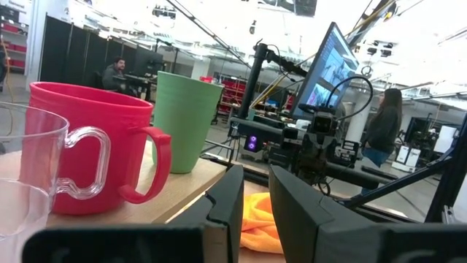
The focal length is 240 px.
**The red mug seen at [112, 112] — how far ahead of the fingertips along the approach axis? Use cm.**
6.5 cm

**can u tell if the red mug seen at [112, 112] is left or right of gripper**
left

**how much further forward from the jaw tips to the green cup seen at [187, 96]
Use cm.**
17.9 cm

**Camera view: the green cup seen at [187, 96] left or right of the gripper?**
left

